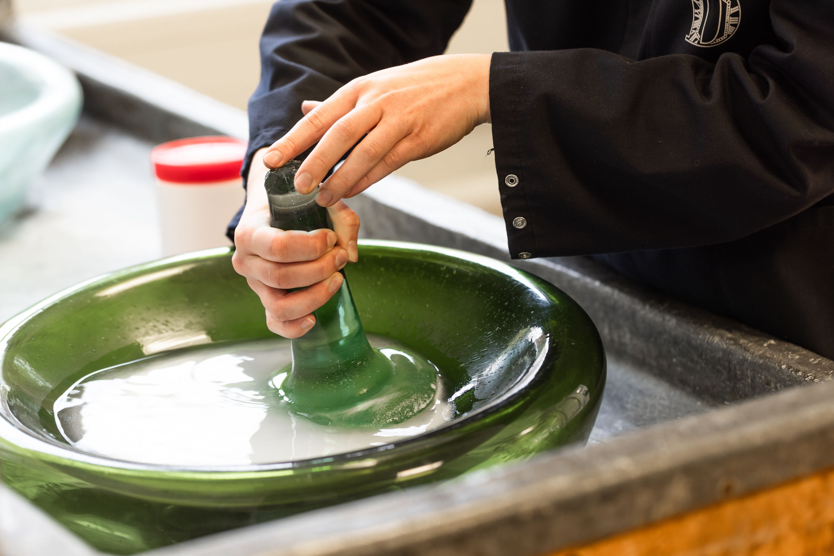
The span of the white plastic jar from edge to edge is 9.1 centimetres.
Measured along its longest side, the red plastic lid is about 9.7 centimetres.
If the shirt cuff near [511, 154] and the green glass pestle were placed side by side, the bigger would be the green glass pestle.
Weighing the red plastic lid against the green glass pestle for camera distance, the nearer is the green glass pestle.
